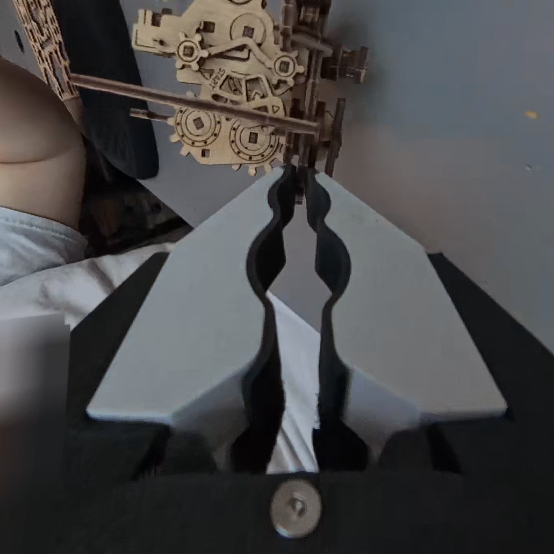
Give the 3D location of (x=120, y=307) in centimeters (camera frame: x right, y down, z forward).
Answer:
(-2.9, 0.5, 8.7)

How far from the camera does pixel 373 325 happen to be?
0.261 feet

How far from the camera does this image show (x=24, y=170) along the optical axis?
453 mm

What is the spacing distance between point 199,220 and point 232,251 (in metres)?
0.281

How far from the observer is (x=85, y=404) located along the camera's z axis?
7.2 centimetres

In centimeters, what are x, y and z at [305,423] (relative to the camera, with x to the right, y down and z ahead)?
(2.5, 11.3, 37.0)

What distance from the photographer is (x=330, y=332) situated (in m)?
0.079

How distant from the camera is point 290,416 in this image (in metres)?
0.375

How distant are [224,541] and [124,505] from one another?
1.3 cm

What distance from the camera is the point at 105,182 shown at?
0.818 metres

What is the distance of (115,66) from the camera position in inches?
12.71

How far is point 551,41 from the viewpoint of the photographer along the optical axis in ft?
0.348

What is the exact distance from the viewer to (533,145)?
0.408 feet

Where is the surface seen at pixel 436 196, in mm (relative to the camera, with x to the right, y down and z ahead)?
(63, -32, 164)
